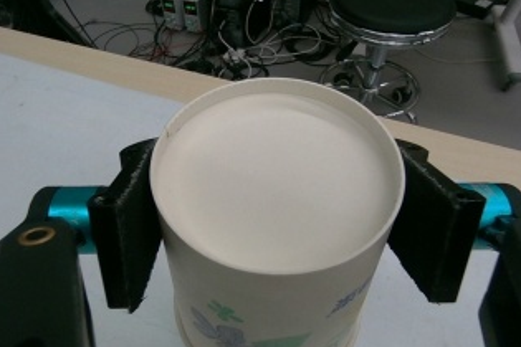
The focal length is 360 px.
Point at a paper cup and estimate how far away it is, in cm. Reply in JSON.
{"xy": [278, 174], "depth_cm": 8.9}
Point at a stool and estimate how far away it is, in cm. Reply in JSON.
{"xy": [391, 17], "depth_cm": 87.0}
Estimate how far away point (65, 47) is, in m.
0.49
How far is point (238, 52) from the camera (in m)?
1.52
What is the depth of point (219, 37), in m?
1.53
